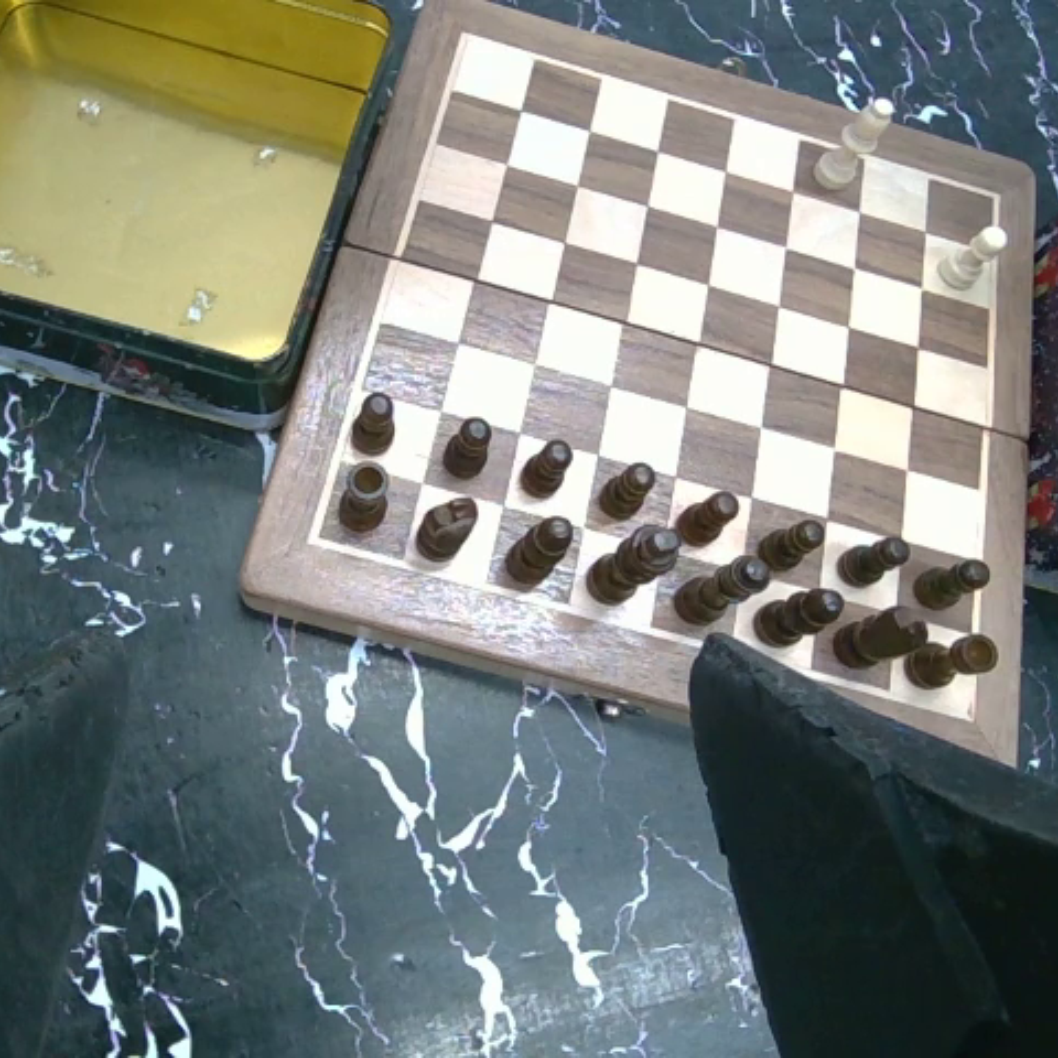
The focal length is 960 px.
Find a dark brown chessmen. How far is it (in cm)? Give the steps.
Pixel: (942, 585)
Opposite edges: (915, 595), (987, 575)
Size in pixels = sqrt((987 - 915)^2 + (595 - 575)^2) = 75 px
Actual size ≈ 2.6 cm
Distance from the camera = focal length * actual size / size in pixels = 960 * 2.6 / 75 = 33.3 cm
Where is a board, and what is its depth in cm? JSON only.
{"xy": [622, 296], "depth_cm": 38.0}
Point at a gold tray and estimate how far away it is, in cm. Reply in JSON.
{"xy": [91, 164], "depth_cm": 39.5}
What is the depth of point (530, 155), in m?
0.396
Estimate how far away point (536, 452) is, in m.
0.342
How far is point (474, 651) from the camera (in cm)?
33.3
